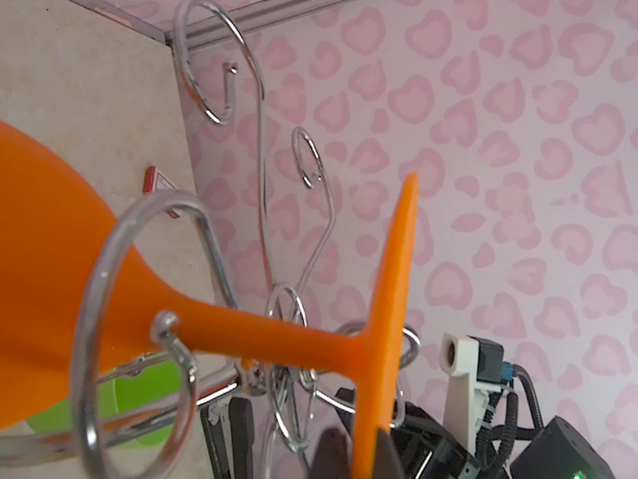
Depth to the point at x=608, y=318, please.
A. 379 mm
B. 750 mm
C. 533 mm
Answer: B.
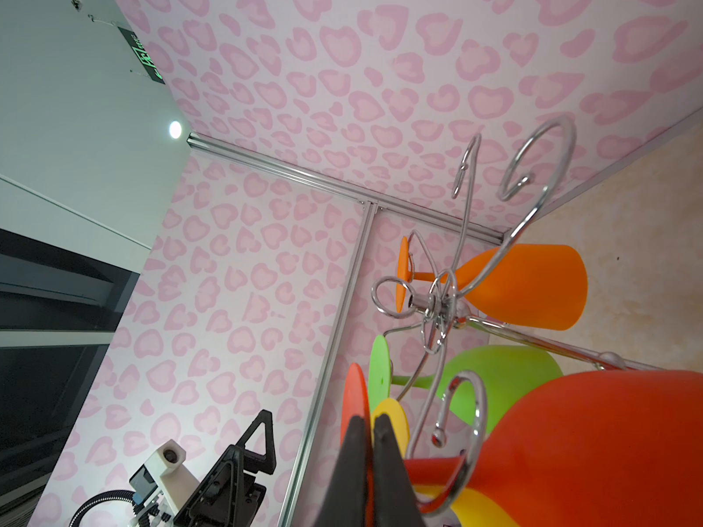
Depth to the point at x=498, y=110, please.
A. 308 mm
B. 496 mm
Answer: B.
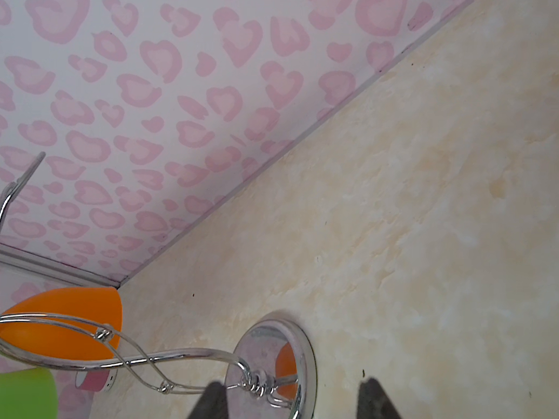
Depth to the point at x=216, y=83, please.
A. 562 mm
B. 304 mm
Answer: A.
